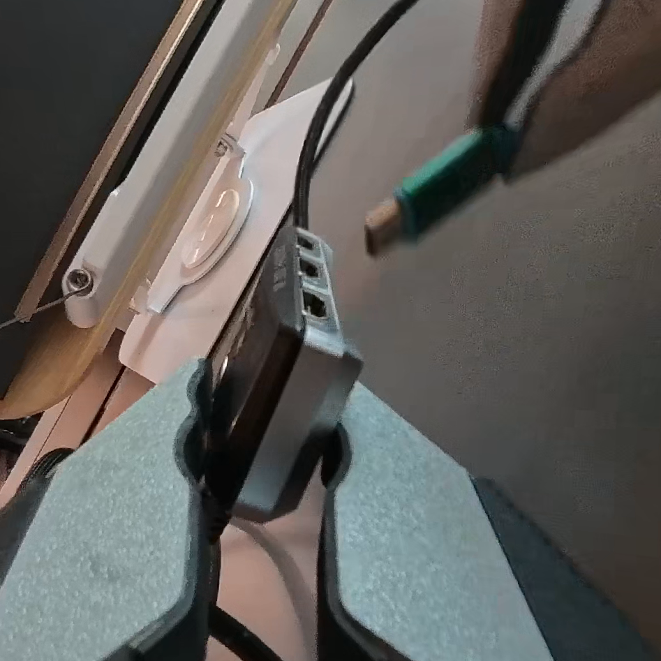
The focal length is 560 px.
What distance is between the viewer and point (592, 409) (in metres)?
0.15

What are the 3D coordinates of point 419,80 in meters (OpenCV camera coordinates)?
(0.041, -0.119, 0.315)

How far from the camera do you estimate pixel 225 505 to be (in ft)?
0.33

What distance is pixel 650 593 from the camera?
118 millimetres

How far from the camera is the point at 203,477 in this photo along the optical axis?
0.10 metres

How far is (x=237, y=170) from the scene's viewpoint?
43.1cm

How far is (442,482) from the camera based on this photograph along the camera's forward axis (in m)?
0.09

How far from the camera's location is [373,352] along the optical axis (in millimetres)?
225

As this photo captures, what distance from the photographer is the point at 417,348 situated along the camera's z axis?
0.21m

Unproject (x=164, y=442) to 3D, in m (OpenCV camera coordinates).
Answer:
(-0.031, 0.021, 0.097)

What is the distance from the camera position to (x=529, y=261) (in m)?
0.20

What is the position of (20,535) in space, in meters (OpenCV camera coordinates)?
(-0.046, 0.031, 0.074)
